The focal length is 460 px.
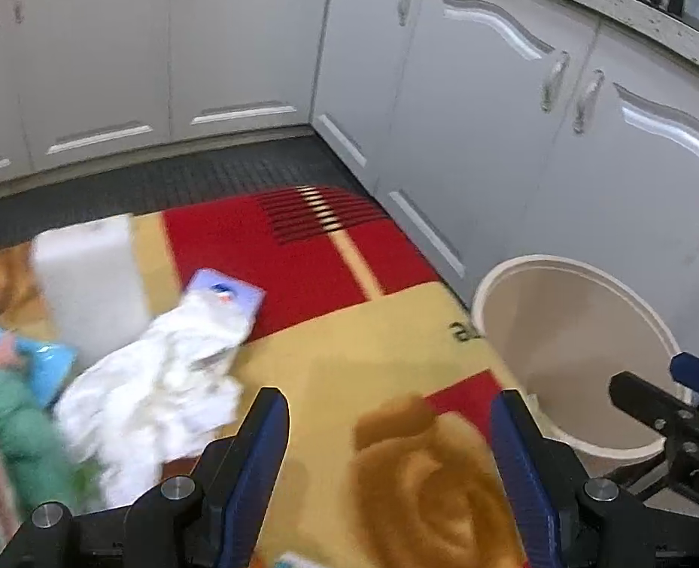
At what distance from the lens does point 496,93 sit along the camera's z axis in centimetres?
74.9

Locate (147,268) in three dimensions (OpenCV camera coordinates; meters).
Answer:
(-0.150, -0.012, 0.319)

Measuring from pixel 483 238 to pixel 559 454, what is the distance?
33.06 inches

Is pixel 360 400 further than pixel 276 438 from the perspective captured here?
Yes

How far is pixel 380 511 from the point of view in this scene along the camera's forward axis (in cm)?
22.1

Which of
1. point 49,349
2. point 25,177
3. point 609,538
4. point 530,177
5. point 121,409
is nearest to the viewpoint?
point 609,538

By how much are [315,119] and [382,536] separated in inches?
55.71

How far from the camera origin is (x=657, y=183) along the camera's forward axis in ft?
1.697

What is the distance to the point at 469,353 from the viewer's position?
30.5cm

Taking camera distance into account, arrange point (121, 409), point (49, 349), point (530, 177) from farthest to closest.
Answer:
point (530, 177), point (49, 349), point (121, 409)

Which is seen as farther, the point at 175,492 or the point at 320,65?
the point at 320,65

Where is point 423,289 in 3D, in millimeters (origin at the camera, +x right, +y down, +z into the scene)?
(55, 4, 342)

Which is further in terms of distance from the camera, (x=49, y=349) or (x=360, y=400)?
(x=360, y=400)

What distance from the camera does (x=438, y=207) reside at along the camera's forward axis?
0.994m

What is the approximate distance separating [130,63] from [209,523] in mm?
1330

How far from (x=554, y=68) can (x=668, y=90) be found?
203mm

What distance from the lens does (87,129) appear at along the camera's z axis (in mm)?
1142

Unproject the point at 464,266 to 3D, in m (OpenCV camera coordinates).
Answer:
(0.243, -0.037, 0.961)

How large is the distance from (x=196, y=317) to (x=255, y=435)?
0.505 feet

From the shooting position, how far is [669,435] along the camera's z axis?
15.5 cm

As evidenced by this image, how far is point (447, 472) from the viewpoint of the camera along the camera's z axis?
0.791 ft

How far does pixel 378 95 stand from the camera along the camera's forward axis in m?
1.093
